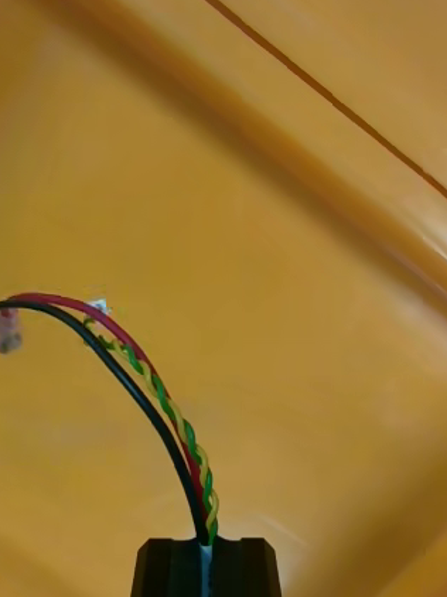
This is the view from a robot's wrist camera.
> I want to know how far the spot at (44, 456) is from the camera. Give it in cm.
26.2 cm.
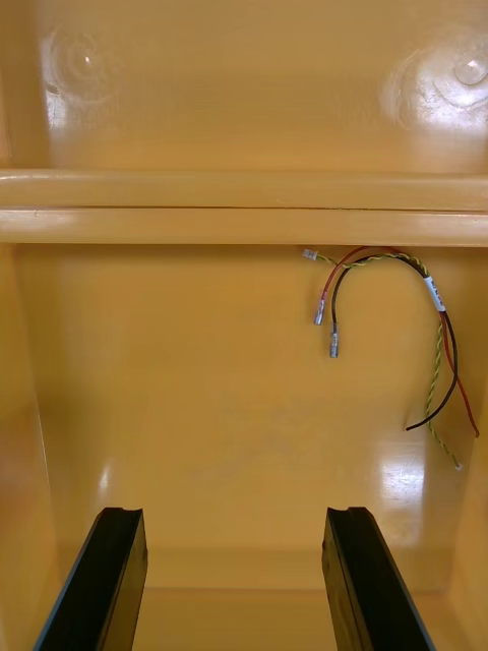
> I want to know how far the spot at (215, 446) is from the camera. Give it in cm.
27.7 cm.
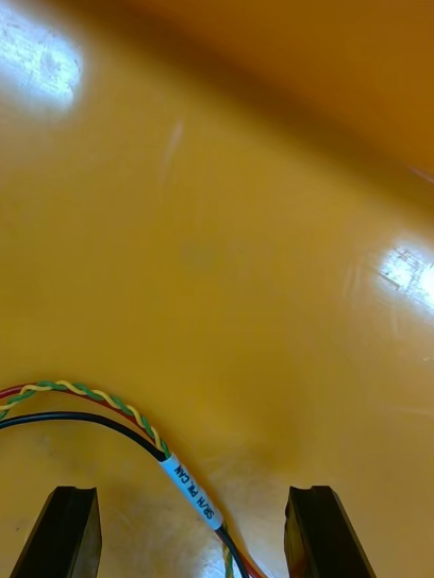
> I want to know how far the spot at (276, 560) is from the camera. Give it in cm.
12.1 cm.
